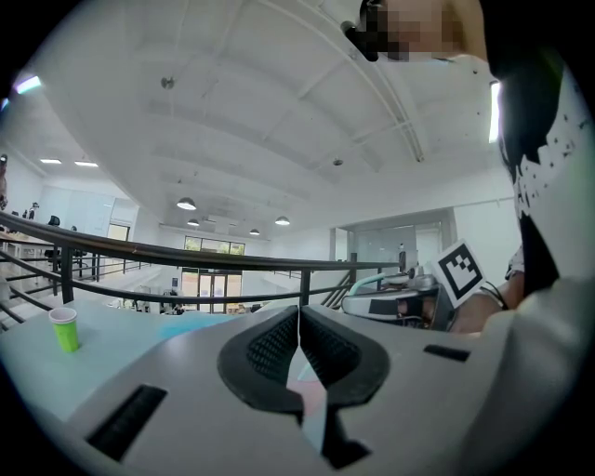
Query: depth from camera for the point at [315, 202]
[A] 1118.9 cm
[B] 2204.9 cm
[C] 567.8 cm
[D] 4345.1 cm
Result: C
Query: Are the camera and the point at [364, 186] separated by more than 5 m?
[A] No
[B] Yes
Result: A
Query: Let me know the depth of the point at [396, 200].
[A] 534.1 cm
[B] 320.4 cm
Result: B
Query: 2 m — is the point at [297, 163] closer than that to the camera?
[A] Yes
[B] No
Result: B
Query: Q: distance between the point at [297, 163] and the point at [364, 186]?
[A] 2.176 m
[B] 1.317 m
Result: A
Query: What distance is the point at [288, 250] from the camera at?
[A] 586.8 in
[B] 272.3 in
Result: B
